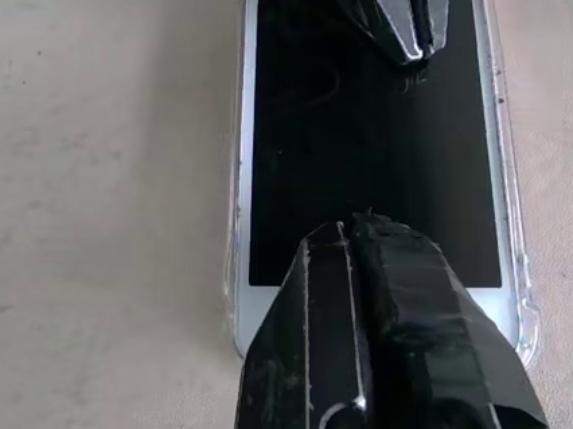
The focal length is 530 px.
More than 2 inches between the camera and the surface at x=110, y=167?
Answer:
Yep
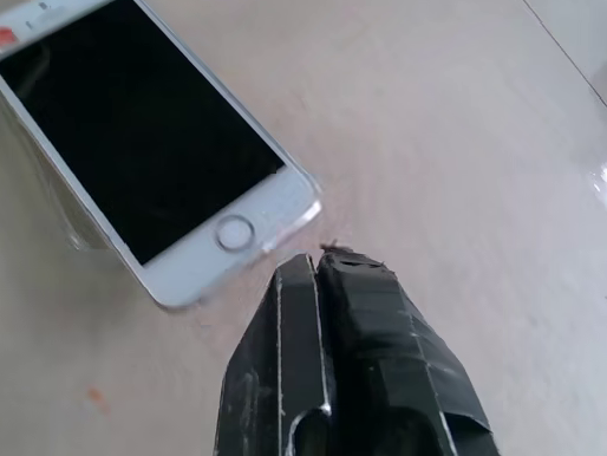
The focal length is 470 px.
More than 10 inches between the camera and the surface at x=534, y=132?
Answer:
Nope
